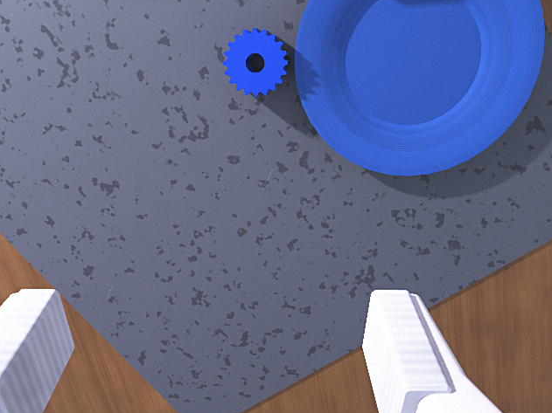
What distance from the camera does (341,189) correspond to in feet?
1.139

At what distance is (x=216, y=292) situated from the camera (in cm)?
38.7

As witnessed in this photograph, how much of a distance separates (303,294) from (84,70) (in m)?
0.256

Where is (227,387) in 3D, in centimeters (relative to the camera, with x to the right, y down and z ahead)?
(-4.8, 17.7, 42.3)

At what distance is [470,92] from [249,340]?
11.02 inches

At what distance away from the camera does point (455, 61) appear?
305 mm

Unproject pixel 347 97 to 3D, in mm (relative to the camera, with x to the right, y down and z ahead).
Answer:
(53, -80, 316)

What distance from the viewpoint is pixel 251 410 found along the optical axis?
0.434 m

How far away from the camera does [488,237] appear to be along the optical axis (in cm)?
35.3

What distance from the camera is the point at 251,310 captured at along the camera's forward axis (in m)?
0.391

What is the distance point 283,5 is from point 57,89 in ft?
0.613

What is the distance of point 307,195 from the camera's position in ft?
1.150

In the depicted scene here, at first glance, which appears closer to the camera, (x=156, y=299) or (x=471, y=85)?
(x=471, y=85)

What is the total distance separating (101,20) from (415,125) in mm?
246

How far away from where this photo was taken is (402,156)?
0.322 metres

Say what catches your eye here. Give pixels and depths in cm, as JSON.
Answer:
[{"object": "plate", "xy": [418, 60], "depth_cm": 30.6}, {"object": "gear", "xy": [244, 67], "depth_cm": 29.7}]

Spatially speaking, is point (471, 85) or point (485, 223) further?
point (485, 223)
